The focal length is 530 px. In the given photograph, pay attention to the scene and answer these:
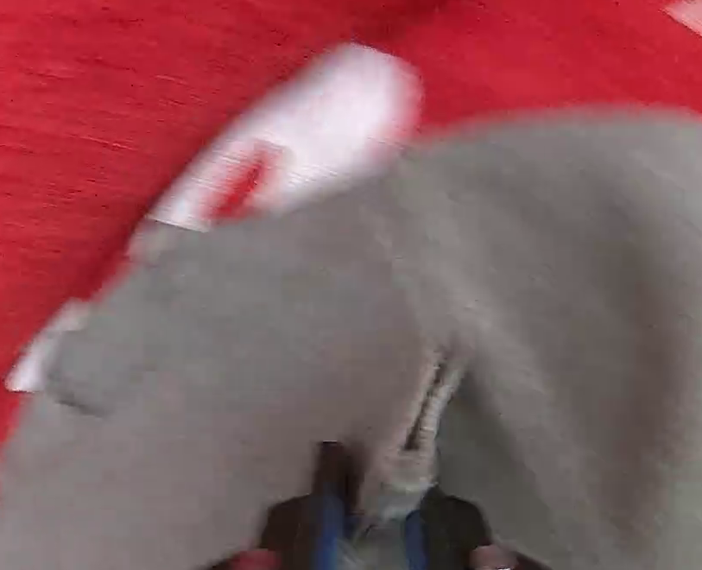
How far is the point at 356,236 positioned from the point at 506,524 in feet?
0.307

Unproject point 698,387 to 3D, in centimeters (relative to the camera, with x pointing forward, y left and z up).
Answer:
(9.3, -7.3, -2.0)

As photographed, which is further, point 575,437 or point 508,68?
point 508,68

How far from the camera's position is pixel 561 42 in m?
0.168

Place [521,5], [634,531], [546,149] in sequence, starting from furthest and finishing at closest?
[521,5]
[546,149]
[634,531]

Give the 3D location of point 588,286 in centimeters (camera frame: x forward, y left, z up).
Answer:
(11.5, -5.5, 0.0)

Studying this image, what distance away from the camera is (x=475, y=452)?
117mm

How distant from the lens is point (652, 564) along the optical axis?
86 mm

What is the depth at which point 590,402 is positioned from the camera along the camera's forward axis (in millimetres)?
107

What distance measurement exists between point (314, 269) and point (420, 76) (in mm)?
91

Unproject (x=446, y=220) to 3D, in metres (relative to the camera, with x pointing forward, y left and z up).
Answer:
(0.144, -0.026, 0.018)

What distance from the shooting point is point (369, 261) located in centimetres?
15.6

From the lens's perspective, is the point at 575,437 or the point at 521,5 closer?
the point at 575,437

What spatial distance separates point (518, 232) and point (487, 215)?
0.010 meters

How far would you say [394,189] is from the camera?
0.159 metres

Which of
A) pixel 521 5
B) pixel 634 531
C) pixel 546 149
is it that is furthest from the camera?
pixel 521 5

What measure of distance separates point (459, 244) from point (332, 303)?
43mm

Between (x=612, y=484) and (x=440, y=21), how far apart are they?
18.8cm

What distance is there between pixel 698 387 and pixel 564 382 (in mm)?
31

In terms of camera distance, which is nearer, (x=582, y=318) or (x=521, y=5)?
(x=582, y=318)

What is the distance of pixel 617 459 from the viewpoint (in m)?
0.099

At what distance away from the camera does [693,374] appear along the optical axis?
9.4cm

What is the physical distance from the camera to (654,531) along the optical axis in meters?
0.088
